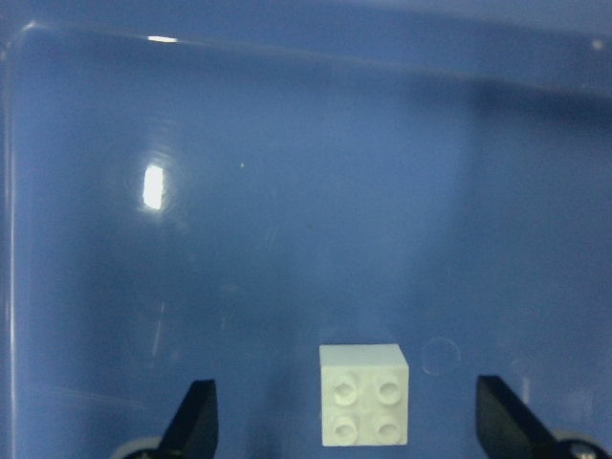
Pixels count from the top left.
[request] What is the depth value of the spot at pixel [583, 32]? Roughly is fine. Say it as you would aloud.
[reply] Sixteen centimetres.
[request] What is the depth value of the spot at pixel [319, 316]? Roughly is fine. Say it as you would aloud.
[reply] Eighteen centimetres.
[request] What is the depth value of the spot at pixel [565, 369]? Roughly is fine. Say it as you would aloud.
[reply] Eighteen centimetres.
